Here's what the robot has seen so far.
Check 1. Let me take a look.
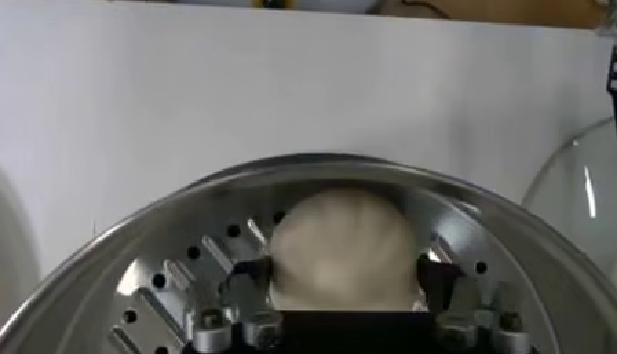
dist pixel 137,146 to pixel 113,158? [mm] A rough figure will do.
20 mm
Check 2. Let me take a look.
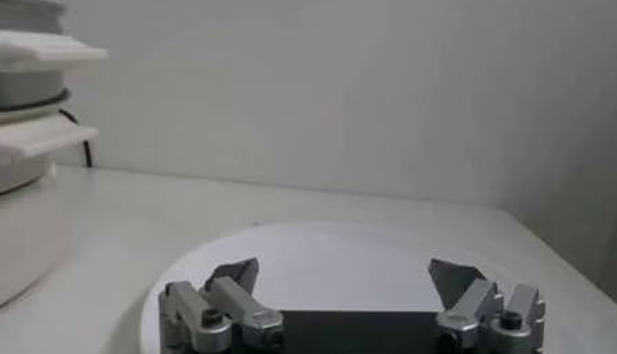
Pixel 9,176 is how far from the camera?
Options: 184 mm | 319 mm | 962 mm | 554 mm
319 mm
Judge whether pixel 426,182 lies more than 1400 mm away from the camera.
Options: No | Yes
No
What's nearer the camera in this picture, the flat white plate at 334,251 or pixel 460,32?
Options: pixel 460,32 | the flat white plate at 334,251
the flat white plate at 334,251
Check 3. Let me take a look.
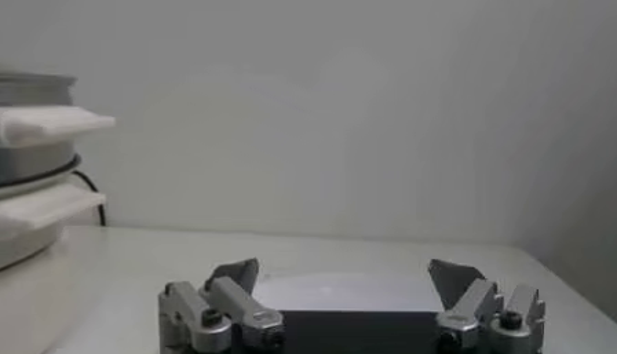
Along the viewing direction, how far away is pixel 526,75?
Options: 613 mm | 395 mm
613 mm
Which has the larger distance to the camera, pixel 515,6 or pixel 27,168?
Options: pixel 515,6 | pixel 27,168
pixel 515,6
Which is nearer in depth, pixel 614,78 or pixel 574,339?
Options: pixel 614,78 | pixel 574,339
pixel 574,339
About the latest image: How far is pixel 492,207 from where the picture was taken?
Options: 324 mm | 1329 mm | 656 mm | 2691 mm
656 mm
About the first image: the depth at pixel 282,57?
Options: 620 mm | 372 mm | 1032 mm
372 mm
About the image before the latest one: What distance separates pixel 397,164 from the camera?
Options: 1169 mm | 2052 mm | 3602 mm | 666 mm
666 mm
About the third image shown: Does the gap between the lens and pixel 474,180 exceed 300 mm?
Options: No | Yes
Yes
